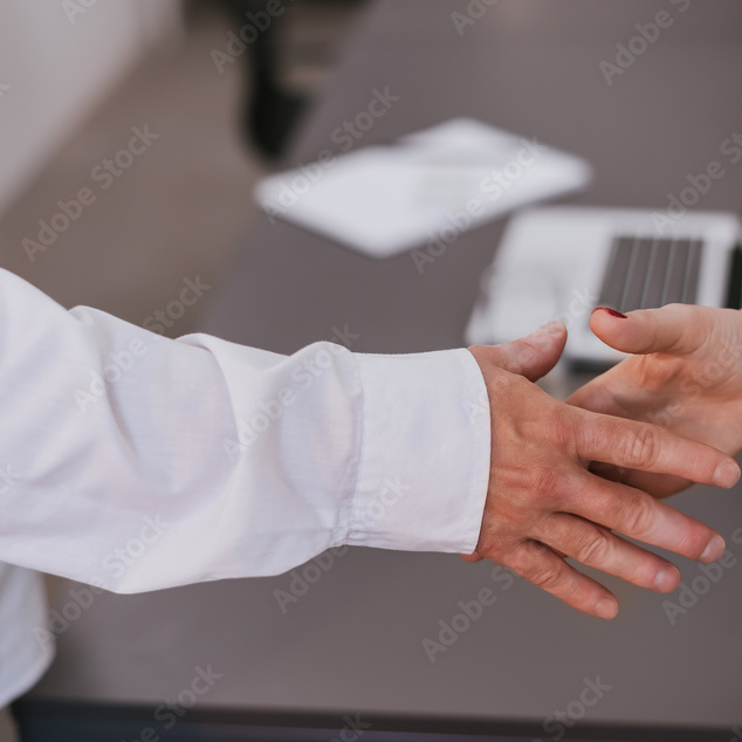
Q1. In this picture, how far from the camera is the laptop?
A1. Around 1.29 metres.

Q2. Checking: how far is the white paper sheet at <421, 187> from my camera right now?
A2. Around 1.48 metres.

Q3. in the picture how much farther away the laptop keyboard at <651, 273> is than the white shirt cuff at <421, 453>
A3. Around 0.35 metres.

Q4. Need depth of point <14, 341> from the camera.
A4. Around 0.85 metres.

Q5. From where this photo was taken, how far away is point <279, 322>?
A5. Around 1.29 metres.

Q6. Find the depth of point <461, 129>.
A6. Around 1.60 metres.

